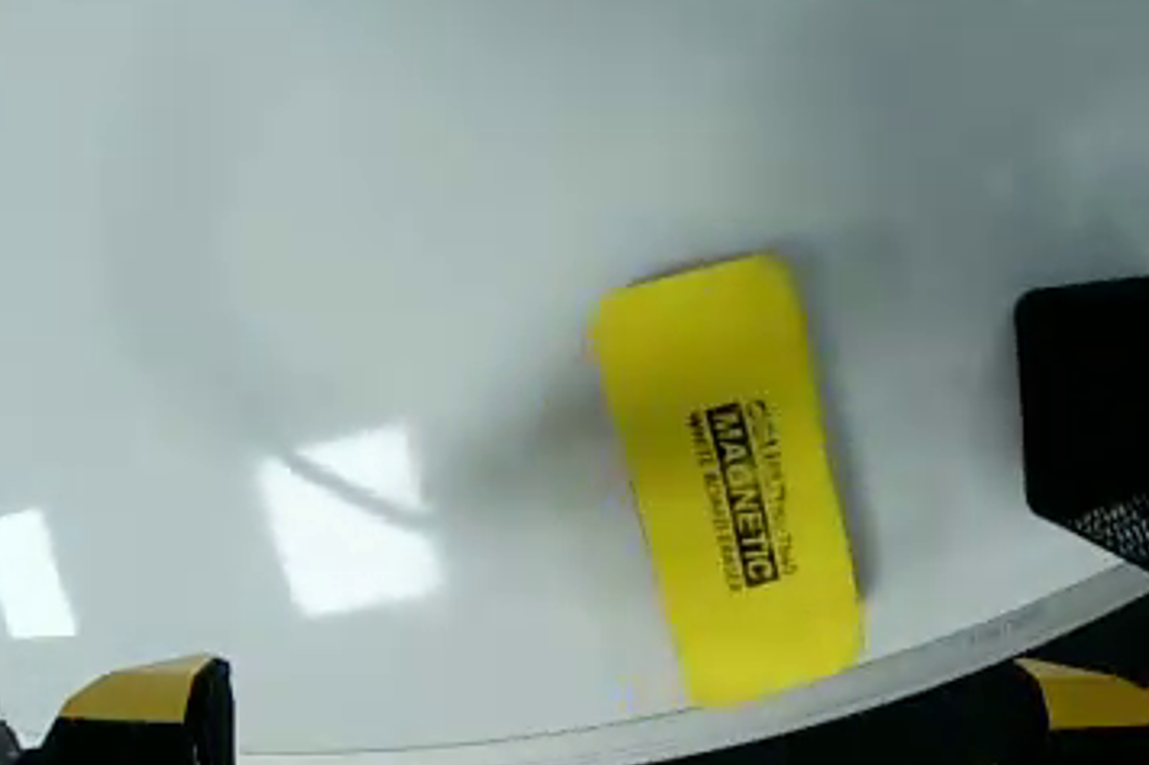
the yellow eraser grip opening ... 4.7 cm
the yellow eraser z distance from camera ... 15.6 cm
